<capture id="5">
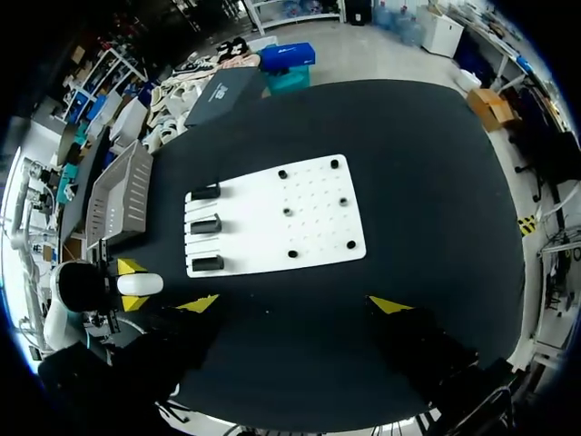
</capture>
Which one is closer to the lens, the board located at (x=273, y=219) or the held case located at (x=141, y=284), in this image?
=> The held case is closer to the camera.
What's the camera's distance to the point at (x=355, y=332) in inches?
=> Somewhere near 9.4 inches.
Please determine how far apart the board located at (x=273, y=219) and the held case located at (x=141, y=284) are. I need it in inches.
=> Best guess: 7.8 inches.
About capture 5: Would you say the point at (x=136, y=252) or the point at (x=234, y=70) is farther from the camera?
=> The point at (x=234, y=70) sits farther back.
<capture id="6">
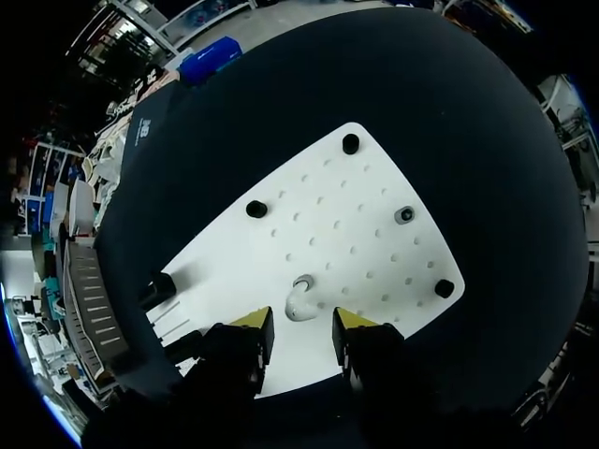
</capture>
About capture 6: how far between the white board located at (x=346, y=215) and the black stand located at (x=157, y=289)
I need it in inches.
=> approx 6.2 inches
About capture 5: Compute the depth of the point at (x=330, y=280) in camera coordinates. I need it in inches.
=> I'd say 10.2 inches.
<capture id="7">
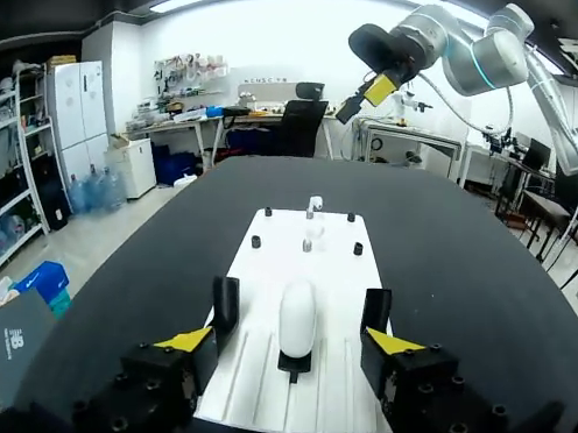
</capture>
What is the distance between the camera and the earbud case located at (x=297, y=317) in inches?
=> I'd say 5.6 inches.
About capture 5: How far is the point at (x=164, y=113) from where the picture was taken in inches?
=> Looks like 28.4 inches.
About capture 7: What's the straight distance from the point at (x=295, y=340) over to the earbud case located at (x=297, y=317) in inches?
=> Close to 0.6 inches.
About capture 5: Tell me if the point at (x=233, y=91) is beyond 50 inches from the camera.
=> no
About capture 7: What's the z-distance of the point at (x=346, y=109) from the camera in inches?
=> I'd say 13.4 inches.
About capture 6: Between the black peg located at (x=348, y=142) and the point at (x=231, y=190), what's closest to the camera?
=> The black peg located at (x=348, y=142) is nearer the lens.
